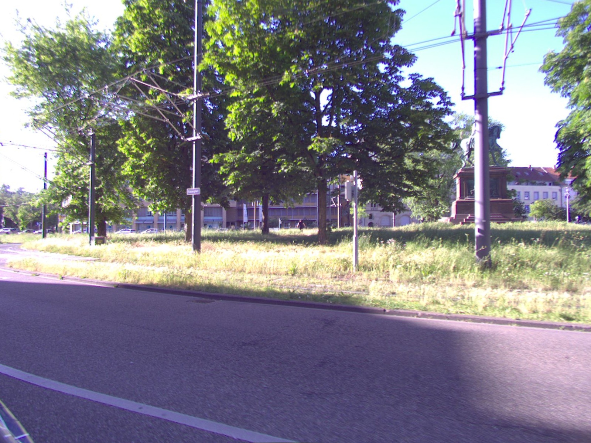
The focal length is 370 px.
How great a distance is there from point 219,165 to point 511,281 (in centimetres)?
1455

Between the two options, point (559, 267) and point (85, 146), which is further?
point (85, 146)

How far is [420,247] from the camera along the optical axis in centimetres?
1257

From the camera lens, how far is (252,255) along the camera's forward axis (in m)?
13.5

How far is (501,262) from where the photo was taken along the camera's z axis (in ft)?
35.2

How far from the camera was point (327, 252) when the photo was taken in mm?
14296

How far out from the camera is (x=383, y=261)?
11.6 meters

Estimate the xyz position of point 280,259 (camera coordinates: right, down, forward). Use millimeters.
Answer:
(-545, 1293, 12883)

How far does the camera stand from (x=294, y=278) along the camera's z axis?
1088 cm

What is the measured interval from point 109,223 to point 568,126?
29426 millimetres

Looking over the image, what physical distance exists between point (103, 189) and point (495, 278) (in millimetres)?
25486

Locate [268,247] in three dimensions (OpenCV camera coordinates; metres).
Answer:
(-1.19, 1.12, 16.26)

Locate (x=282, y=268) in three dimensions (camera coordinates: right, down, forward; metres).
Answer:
(-0.43, 1.54, 12.30)

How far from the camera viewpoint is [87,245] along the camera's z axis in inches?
847

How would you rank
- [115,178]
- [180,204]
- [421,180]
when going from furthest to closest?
1. [115,178]
2. [180,204]
3. [421,180]

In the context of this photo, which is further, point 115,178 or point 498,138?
point 498,138

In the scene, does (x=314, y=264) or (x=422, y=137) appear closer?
(x=314, y=264)

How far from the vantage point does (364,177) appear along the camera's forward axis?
1516 cm

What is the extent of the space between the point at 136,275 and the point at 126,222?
20.7m

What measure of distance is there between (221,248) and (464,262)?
10912 millimetres

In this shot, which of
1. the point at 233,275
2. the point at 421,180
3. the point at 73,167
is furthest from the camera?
the point at 73,167

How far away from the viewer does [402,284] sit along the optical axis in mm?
9861

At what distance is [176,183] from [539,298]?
58.7ft
